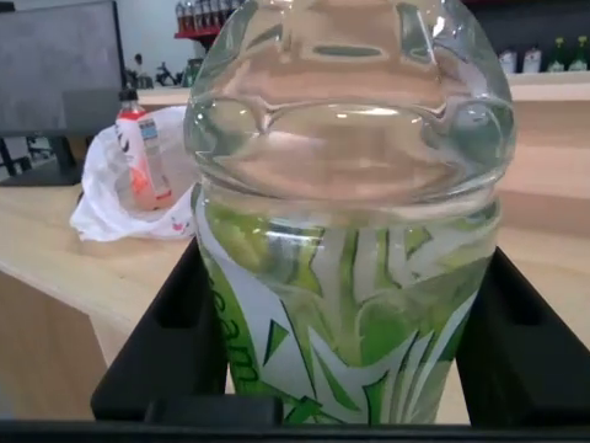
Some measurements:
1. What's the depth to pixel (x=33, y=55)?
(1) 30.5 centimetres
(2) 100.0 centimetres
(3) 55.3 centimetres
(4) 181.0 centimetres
2
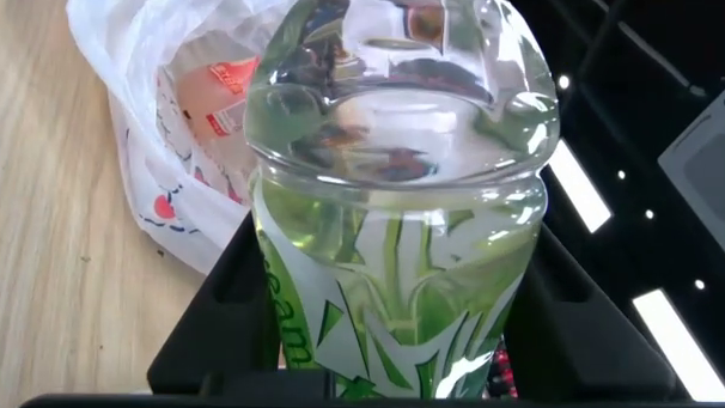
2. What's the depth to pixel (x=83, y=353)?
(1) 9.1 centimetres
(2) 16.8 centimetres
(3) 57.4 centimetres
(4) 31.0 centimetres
2
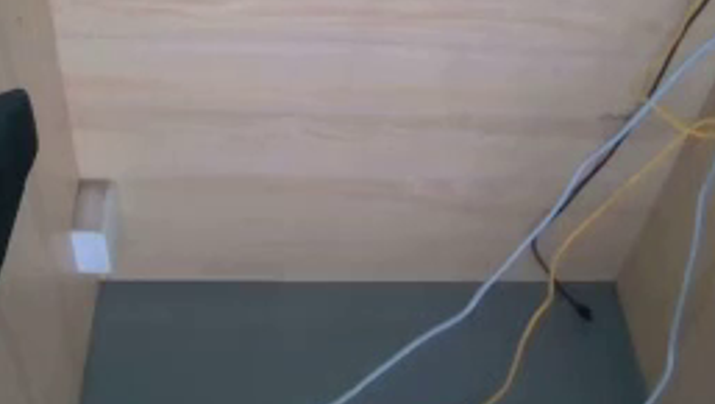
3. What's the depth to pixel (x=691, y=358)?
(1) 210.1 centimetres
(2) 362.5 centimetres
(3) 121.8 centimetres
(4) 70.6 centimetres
3
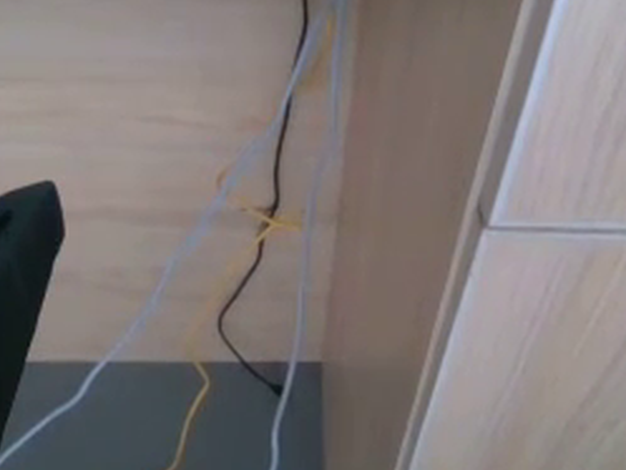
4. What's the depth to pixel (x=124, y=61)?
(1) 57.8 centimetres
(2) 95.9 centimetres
2
